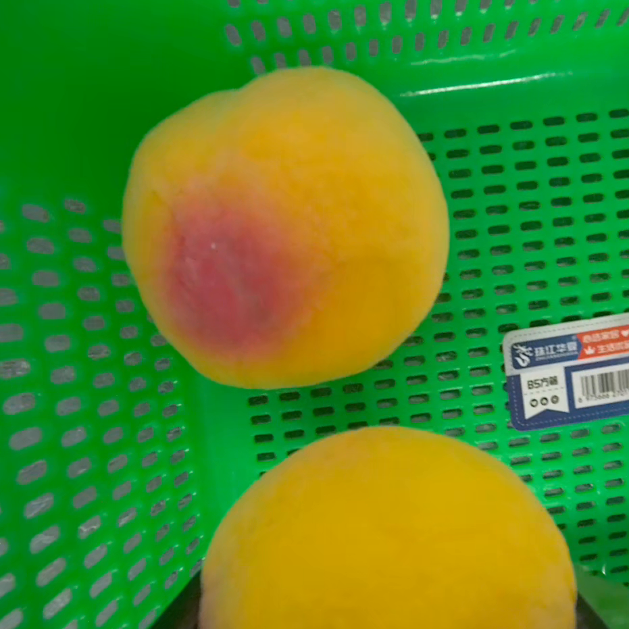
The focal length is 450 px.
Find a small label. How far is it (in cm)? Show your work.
Location: (581, 368)
Edges: (573, 321), (589, 420)
Size in the image = √((589 − 573)² + (420 − 321)²) = 100 px
Actual size ≈ 3.5 cm
Distance from the camera = focal length × actual size / size in the image = 450 × 3.5 / 100 = 15.8 cm
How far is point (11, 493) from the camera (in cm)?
9.4
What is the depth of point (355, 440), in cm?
8.3
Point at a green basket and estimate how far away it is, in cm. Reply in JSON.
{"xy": [0, 467], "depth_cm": 9.2}
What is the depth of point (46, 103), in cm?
10.1
